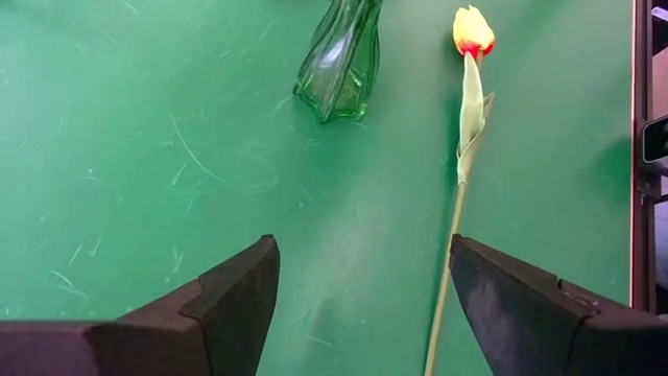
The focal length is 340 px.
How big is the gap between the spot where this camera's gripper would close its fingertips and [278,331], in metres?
0.133

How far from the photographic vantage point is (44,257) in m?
0.202

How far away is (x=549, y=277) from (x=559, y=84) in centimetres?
32.0

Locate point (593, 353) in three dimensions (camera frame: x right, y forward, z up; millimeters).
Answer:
(42, 55, -27)

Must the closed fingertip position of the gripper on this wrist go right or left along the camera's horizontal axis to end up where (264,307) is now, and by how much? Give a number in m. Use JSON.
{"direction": "left", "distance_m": 0.029}

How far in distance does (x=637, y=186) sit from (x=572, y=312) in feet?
1.077

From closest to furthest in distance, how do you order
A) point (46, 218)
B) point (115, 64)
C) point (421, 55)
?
point (46, 218) < point (115, 64) < point (421, 55)

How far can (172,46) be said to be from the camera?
0.857 ft

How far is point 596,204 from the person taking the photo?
0.937ft

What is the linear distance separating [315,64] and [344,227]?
11.1 cm

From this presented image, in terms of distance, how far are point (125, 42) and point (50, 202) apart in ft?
0.425

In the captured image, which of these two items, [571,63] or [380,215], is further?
[571,63]

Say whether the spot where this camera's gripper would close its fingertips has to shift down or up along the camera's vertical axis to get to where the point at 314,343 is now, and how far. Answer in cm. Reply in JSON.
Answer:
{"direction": "down", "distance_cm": 7.7}

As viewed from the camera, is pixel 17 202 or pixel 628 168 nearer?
pixel 17 202

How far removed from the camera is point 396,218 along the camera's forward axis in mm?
249

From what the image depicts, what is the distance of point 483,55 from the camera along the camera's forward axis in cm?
29.4

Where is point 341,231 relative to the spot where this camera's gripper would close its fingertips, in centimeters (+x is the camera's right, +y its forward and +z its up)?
(-0.7, 13.0, -0.9)

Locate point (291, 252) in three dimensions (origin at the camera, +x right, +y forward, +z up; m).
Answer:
(-0.031, 0.229, -0.041)

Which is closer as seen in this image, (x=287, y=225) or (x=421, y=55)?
(x=287, y=225)

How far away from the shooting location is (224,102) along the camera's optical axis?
25.4cm

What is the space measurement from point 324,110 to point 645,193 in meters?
0.294

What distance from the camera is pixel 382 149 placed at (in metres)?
0.265

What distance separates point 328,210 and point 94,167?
6.27 inches

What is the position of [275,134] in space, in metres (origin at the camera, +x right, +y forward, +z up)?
(-0.046, 0.253, 0.043)

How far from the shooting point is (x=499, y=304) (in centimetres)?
8.0

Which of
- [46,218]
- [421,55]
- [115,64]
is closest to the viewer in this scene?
[46,218]

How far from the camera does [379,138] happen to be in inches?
10.54
